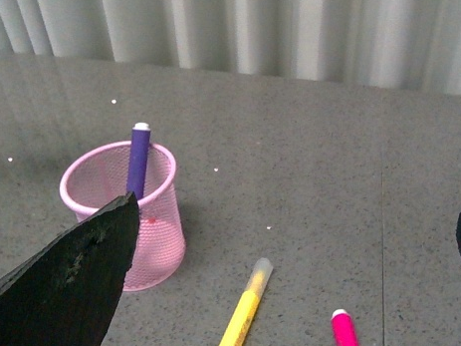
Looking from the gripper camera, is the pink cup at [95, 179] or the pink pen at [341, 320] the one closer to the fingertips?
pink pen

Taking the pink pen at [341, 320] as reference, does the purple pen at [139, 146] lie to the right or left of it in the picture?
left

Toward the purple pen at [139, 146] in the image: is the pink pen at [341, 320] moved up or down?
up

